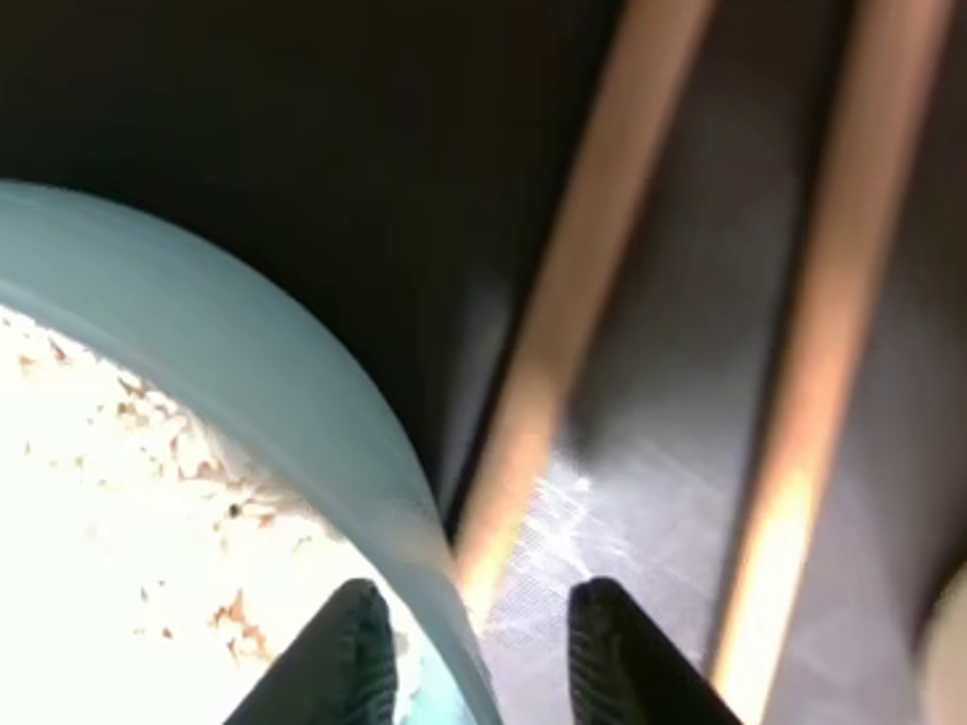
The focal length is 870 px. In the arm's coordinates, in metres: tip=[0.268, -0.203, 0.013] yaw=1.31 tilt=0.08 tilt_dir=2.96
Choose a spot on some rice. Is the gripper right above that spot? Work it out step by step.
Rice: at (22, 595)
Where the gripper would land: (463, 514)
Offset right in the picture: about -0.055 m
Offset up in the picture: about -0.005 m
Picture right, in the arm's axes = (cos(yaw), sin(yaw)) = (cos(1.31), sin(1.31)) = (0.258, 0.966)
Picture up, in the arm's axes = (-sin(yaw), cos(yaw)) = (-0.966, 0.258)
Move = offset right * picture right + offset up * picture up = -0.055 * (0.258, 0.966) + (-0.005) * (-0.966, 0.258) = (-0.009, -0.054) m
Target = tip + move = (0.268, -0.203) + (-0.009, -0.054) = (0.259, -0.257) m
Length of the move = sqrt((-0.009)^2 + (-0.054)^2) = 0.055 m
Lined up (within 0.02 m)? 0.055 >= 0.02, so no
